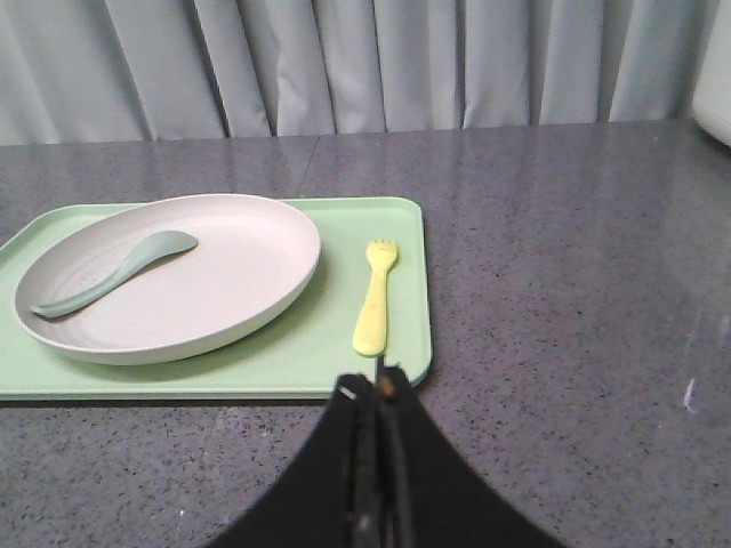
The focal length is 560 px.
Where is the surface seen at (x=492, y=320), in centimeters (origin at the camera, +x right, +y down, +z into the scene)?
(9.2, 4.2, 39.7)

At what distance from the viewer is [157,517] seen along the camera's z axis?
27.9cm

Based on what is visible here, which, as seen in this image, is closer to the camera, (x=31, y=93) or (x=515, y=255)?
(x=515, y=255)

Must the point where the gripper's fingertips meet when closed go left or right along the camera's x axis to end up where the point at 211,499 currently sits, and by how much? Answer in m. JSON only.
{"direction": "left", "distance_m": 0.079}

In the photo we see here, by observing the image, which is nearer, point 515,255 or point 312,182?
point 515,255

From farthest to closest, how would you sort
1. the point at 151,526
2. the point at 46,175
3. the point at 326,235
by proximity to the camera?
the point at 46,175, the point at 326,235, the point at 151,526

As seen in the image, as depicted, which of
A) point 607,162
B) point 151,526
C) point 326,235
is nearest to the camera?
point 151,526

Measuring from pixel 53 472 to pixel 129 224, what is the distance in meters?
0.25

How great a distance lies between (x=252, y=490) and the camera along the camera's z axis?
0.29 meters

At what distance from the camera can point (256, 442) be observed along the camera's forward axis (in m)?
0.32

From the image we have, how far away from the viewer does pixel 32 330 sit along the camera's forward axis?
1.220ft

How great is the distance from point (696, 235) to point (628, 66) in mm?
313

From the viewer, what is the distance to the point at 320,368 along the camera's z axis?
1.186 feet

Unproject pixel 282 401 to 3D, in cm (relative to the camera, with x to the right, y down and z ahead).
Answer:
(-4.8, 8.5, 34.2)

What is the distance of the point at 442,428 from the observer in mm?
316

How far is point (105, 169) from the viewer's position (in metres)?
0.69

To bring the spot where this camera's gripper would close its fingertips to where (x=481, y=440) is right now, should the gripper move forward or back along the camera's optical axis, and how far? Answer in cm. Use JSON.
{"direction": "forward", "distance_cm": 19.2}

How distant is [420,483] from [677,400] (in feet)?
1.01

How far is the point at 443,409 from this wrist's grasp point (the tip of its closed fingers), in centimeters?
22.3

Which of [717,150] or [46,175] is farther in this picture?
[46,175]

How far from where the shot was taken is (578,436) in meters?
0.31

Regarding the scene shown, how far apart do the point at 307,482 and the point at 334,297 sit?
35.4 centimetres

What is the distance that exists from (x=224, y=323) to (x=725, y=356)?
0.33 m

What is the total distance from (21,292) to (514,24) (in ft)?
1.95

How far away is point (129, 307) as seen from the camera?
42.7 cm

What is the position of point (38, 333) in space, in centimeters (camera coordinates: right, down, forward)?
(-21.4, 4.8, 37.6)

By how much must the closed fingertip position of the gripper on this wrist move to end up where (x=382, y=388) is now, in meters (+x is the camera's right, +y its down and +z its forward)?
(0.001, -0.009, -0.014)
